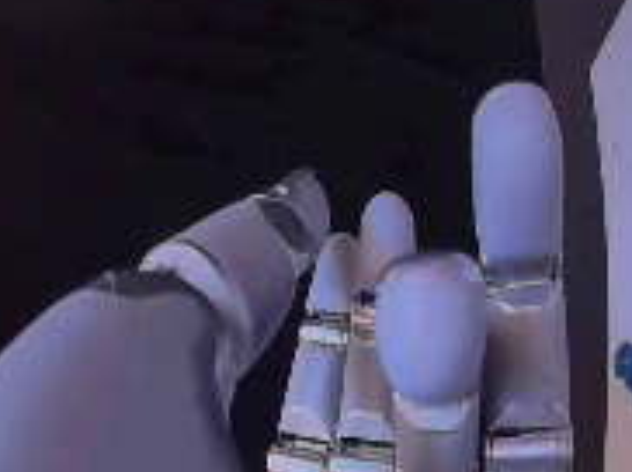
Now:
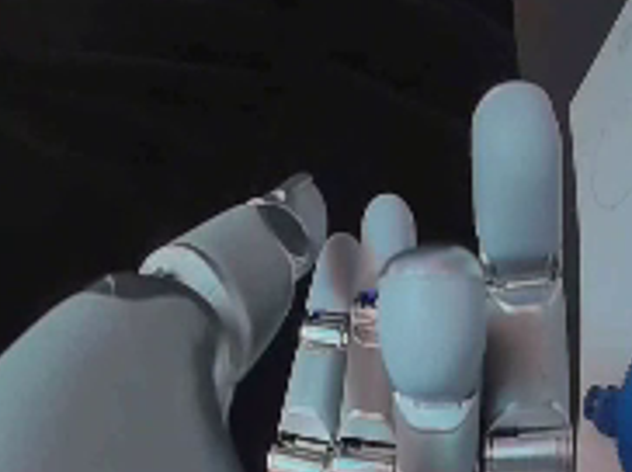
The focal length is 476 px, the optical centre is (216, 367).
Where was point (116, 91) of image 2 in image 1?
[131, 73]
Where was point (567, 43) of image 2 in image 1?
[587, 5]
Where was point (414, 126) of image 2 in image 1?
[432, 97]
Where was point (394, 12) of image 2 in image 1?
out of view
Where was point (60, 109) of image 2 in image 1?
[75, 92]
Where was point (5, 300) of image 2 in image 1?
[25, 284]
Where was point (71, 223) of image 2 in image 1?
[89, 205]
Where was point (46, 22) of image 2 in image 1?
[59, 8]
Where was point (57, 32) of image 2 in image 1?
[70, 17]
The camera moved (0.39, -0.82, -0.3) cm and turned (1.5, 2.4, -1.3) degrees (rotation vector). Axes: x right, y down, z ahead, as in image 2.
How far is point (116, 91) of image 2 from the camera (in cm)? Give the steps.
Match in image 1: (131, 73)
Lens distortion: too large to triangulate
Estimated depth ~ 80.3 cm
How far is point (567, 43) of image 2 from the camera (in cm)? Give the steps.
Match in image 1: (587, 5)
Lens distortion: too large to triangulate
Estimated depth ~ 31.0 cm
